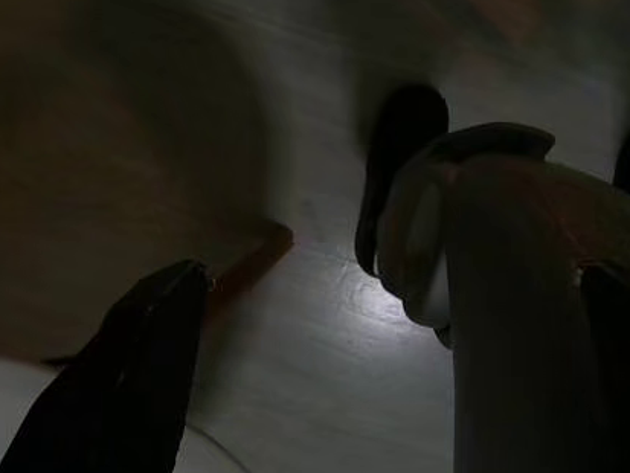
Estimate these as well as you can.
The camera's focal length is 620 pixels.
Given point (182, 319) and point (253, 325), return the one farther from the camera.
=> Point (253, 325) is deeper.
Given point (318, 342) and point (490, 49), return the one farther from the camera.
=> Point (318, 342) is deeper.
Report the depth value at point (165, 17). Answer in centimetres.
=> Roughly 60.3 cm.
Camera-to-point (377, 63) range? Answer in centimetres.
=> Roughly 58.1 cm.
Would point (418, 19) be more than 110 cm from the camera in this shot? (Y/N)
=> N
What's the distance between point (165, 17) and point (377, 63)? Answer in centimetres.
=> About 21.0 cm.
